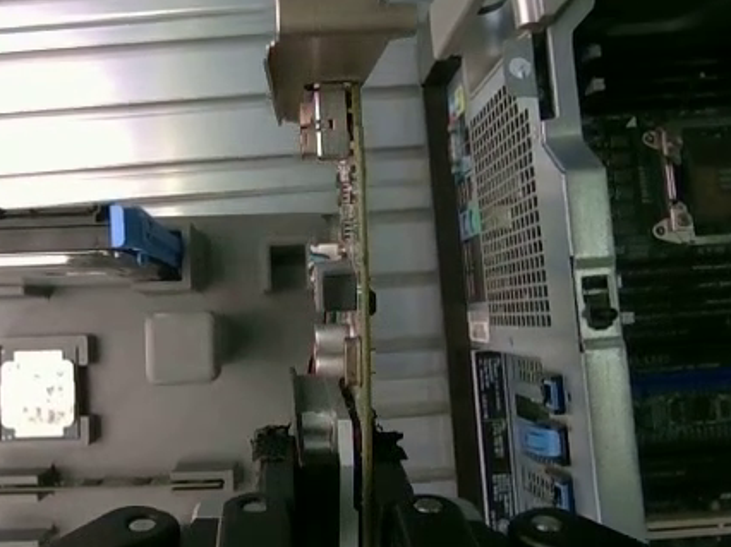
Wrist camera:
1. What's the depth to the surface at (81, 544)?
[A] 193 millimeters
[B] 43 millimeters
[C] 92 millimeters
[C]
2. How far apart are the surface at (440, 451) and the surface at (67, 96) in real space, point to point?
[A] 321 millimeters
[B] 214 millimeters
[A]
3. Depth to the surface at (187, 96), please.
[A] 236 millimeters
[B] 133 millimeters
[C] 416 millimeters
[C]
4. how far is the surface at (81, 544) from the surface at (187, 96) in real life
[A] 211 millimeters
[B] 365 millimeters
[B]
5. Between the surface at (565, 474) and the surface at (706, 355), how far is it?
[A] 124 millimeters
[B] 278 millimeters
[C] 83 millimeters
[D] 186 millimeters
[D]
